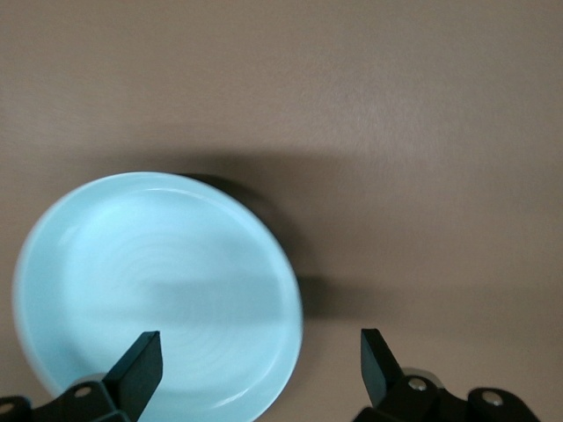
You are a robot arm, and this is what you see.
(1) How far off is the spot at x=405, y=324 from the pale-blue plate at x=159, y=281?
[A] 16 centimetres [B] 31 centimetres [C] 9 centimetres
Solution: A
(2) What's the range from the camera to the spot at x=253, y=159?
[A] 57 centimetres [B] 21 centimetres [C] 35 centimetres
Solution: B
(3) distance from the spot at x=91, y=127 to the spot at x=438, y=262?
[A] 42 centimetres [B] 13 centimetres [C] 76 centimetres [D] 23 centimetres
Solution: D
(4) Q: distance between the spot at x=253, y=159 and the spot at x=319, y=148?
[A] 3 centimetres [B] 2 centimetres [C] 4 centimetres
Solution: C
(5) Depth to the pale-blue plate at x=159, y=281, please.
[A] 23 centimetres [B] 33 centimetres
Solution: A
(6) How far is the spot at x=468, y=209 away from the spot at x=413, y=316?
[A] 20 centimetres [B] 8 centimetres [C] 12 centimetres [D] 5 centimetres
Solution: B
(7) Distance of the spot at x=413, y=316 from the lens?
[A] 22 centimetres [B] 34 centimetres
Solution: A
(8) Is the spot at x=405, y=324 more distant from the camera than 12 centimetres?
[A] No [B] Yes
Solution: B
